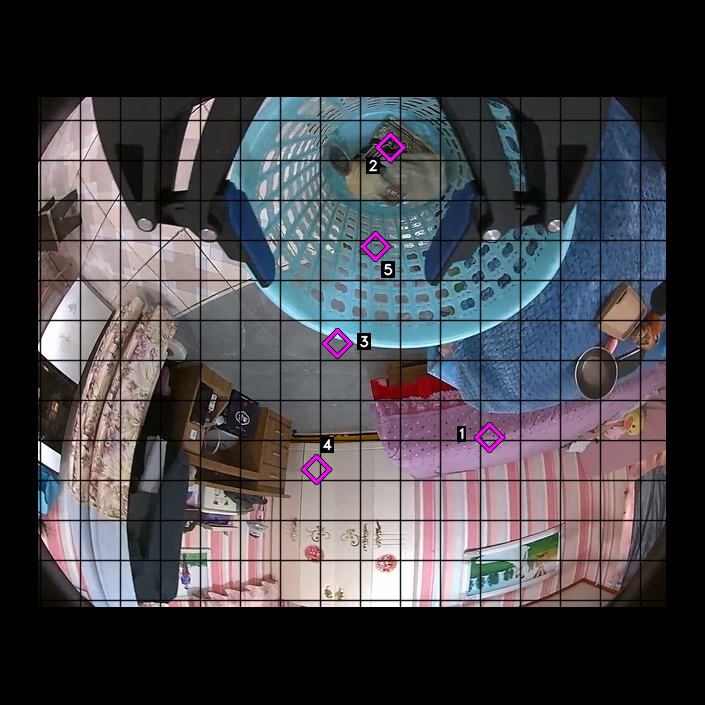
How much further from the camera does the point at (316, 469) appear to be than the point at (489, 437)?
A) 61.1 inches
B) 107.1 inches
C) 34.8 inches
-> A
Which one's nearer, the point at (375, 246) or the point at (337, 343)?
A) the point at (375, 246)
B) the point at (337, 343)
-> A
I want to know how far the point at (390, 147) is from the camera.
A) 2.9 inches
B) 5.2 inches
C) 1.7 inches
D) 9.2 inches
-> D
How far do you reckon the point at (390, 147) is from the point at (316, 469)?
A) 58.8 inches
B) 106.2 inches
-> B
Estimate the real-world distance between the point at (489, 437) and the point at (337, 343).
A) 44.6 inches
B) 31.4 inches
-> B
